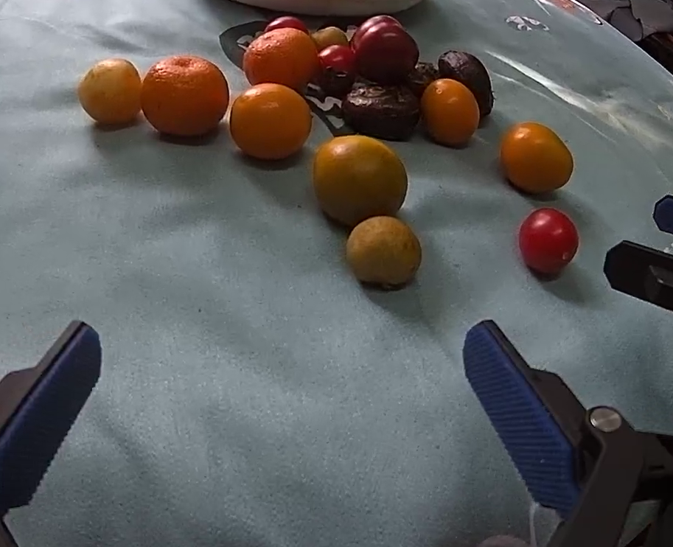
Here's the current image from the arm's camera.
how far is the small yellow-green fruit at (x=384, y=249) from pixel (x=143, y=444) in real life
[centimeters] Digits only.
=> 10.7
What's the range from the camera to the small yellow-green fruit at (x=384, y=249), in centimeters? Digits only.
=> 16.8
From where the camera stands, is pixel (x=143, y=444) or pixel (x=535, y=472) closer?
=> pixel (x=535, y=472)
